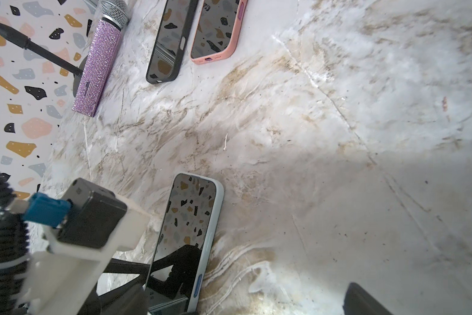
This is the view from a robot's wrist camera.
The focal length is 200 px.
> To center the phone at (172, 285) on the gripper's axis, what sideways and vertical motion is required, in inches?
left 2.9in / down 3.9in
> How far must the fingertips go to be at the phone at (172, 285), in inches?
~5.8in
